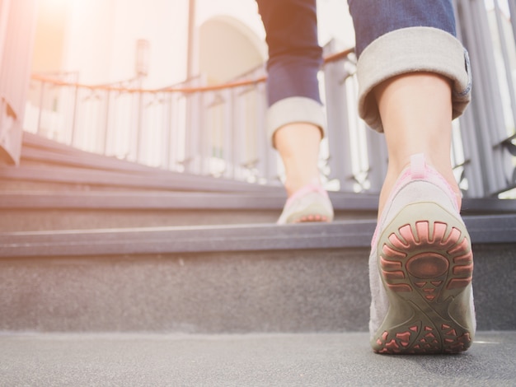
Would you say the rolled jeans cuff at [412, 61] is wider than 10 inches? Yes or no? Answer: No
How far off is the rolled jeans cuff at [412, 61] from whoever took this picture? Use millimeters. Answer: About 726 millimeters
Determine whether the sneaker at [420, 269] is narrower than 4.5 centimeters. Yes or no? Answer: No
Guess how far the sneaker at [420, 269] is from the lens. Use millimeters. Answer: About 650 millimeters
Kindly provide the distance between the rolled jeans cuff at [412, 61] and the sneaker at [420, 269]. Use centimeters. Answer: About 22.4 centimeters
